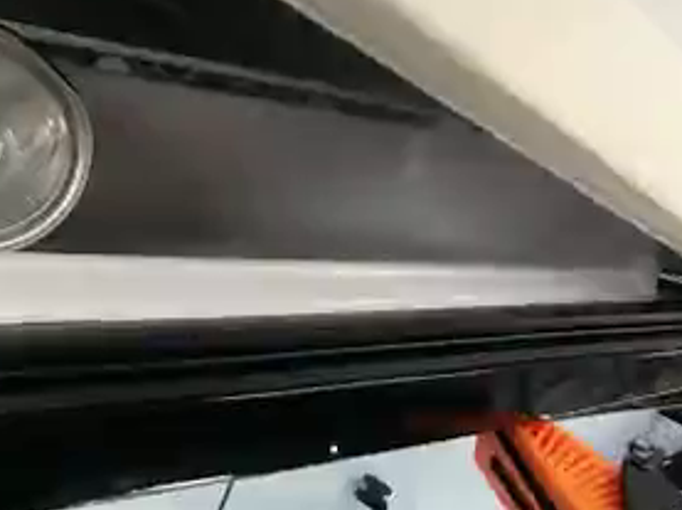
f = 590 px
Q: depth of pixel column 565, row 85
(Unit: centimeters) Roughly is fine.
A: Approx. 13 centimeters
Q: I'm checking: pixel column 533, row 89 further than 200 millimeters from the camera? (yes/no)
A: No
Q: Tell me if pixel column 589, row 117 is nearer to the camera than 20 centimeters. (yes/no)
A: Yes
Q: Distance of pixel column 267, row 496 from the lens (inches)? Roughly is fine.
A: Approx. 49 inches
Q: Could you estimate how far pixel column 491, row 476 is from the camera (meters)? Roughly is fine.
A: Approx. 0.18 meters
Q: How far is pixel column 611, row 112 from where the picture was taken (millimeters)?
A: Approx. 145 millimeters
